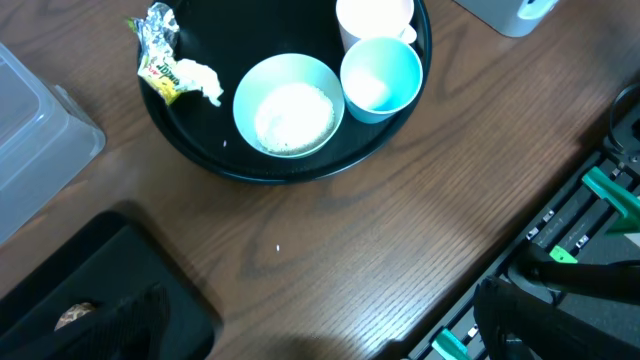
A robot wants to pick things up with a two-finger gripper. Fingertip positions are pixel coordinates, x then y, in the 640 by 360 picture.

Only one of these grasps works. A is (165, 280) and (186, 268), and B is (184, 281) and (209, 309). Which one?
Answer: A

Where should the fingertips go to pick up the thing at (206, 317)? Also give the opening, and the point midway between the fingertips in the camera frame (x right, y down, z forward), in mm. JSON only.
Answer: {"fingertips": [[184, 301], [202, 283]], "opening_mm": 26, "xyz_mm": [-139, 121, 350]}

